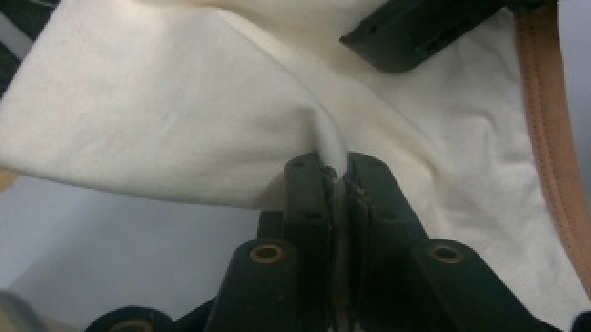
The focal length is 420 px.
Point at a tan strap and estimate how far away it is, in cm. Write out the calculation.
Location: (536, 25)
Endpoints: (537, 163), (576, 156)
Size in pixels = √((576 − 537)² + (163 − 156)²) = 40 px
Real size ≈ 1.2 cm
Depth = focal length × real size ÷ size in pixels = 420 × 1.2 ÷ 40 = 12.6 cm
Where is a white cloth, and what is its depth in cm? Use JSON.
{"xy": [191, 81], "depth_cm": 10.9}
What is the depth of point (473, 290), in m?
0.06
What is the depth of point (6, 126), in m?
0.10
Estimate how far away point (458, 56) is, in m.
0.12
